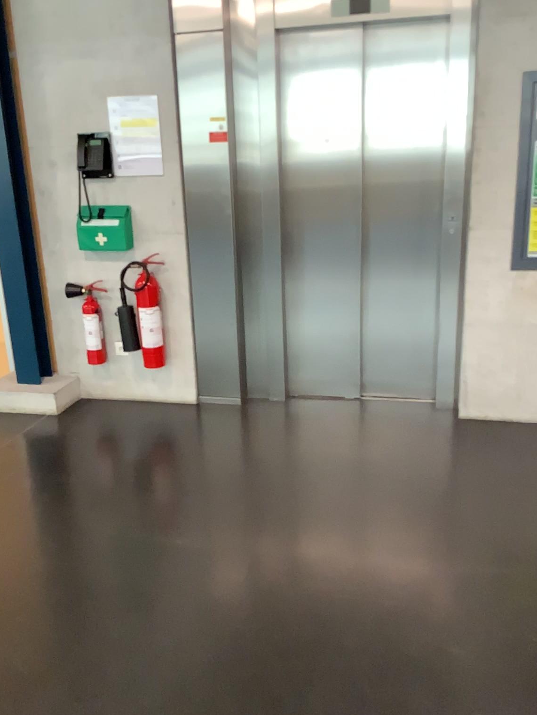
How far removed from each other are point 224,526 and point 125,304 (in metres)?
1.84

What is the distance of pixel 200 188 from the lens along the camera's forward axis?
13.7 ft

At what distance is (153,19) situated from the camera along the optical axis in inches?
156

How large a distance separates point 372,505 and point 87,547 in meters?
1.23

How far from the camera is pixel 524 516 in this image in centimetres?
313

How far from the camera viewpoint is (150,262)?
437cm

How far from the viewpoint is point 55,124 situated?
4.26 metres

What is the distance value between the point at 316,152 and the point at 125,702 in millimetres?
3034

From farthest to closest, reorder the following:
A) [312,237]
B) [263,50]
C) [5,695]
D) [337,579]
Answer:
[312,237] > [263,50] > [337,579] > [5,695]

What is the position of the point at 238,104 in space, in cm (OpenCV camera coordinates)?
(-16, -139, 407)

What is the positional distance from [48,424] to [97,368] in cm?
50

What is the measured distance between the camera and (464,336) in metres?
4.07

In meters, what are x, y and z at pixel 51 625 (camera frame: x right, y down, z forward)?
(-0.74, 0.92, 2.54)

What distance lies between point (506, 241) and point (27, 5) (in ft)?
9.50

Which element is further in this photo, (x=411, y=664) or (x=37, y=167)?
(x=37, y=167)

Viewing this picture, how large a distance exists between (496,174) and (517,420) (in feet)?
4.40

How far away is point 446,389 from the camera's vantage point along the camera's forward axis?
4452mm

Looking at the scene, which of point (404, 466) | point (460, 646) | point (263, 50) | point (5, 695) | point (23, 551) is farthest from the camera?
point (263, 50)

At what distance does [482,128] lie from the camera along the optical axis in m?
3.72

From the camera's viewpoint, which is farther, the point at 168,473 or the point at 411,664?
the point at 168,473

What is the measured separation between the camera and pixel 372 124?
4.12 meters

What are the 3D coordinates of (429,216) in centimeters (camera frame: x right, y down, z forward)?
(90, -79, 421)

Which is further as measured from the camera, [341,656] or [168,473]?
[168,473]
